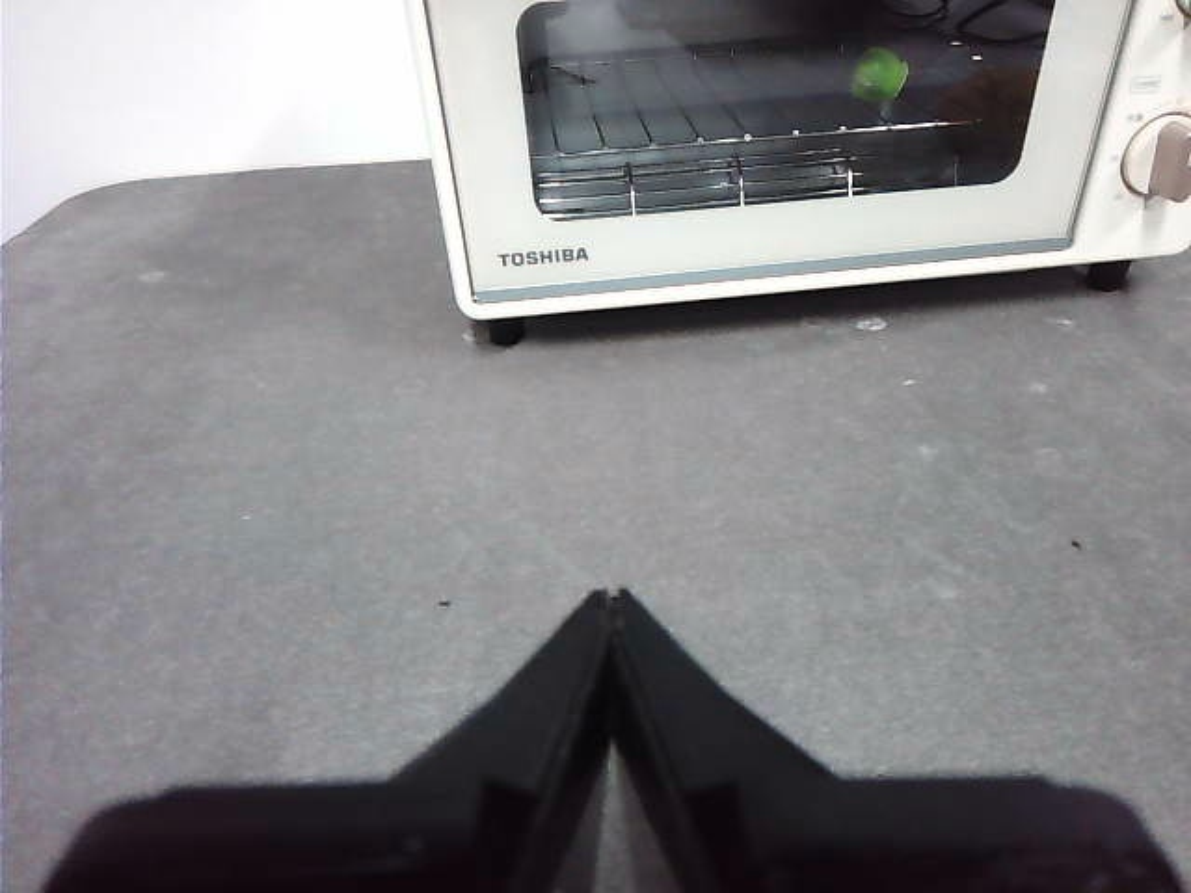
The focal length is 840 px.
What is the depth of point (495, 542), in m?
0.312
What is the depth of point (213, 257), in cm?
55.8
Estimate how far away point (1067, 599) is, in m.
0.274
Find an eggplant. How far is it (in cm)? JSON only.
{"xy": [877, 73], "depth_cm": 36.5}
